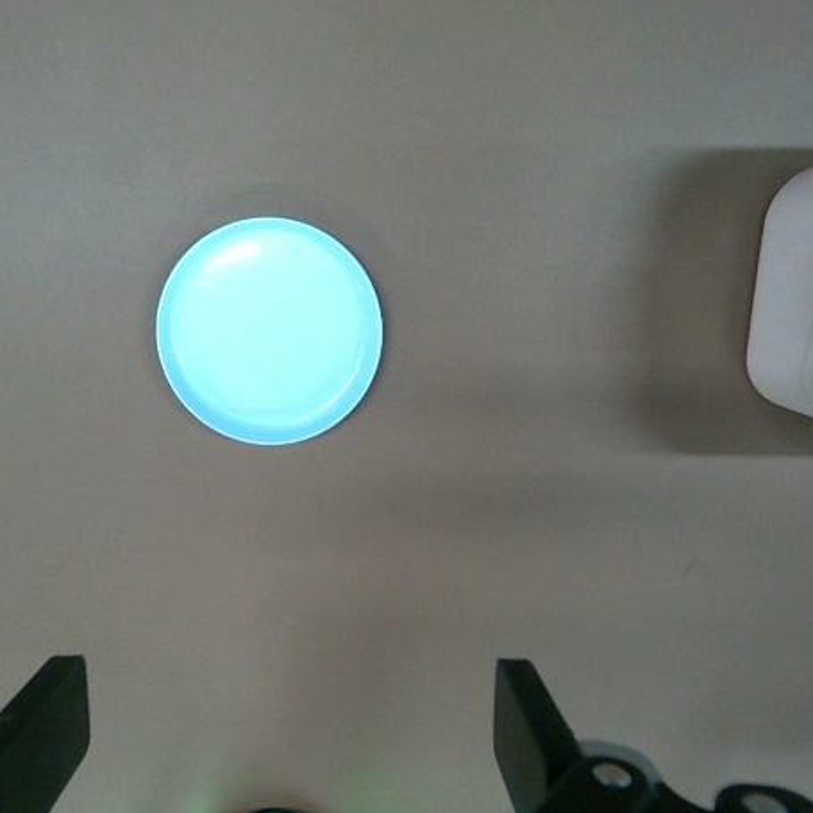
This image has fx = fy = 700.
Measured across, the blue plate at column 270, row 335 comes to 18.4 centimeters.
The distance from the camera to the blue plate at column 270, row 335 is 58.4 centimeters.
